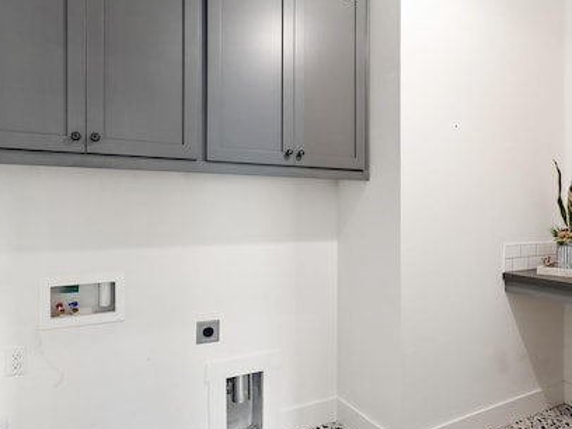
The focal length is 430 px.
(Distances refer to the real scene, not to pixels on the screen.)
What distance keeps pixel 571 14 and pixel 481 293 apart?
1731 mm

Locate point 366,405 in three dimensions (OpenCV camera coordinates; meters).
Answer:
(0.41, 0.96, 2.13)

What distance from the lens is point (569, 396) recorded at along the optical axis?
240 cm

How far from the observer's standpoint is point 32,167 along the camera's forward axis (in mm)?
1737

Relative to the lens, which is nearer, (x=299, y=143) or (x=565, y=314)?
(x=299, y=143)

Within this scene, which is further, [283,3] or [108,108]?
[283,3]

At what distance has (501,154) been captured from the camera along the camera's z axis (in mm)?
2142

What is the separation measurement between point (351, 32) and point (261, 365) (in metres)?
1.68

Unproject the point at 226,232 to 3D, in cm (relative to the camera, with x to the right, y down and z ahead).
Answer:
(-27, 8, 208)

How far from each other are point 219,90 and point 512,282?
5.61ft

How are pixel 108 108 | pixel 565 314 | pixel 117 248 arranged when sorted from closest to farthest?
pixel 108 108 < pixel 117 248 < pixel 565 314

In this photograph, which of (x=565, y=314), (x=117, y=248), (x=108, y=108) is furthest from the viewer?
(x=565, y=314)

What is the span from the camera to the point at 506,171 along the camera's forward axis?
7.10 feet

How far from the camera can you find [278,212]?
86.1 inches

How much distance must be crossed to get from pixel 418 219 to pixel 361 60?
820 millimetres

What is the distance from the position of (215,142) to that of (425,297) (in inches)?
45.9

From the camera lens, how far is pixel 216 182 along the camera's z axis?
2042mm

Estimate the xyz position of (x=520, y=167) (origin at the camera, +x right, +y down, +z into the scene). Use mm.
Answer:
(1274, -254, 2213)

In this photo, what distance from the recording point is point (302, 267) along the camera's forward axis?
225cm

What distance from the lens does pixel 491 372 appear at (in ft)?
7.06

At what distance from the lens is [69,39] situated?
1528 millimetres

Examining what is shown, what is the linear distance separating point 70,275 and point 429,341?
1571 mm

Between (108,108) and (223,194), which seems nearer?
(108,108)
